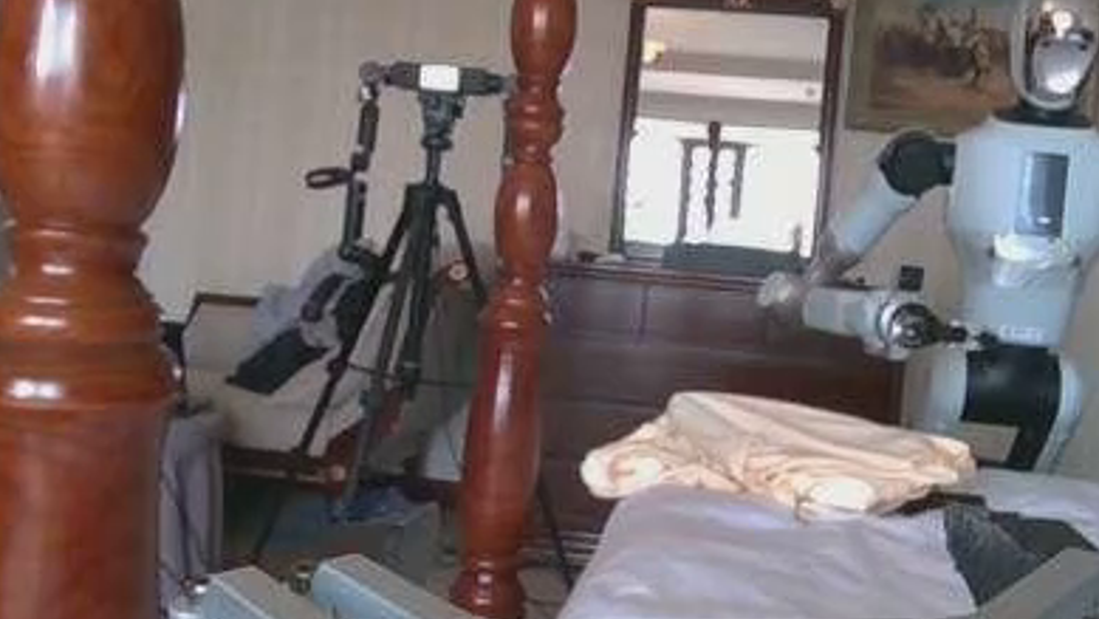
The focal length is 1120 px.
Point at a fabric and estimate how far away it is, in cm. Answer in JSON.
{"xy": [815, 462], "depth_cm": 138.3}
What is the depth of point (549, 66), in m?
1.348
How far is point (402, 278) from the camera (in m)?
2.195
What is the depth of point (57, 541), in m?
0.454
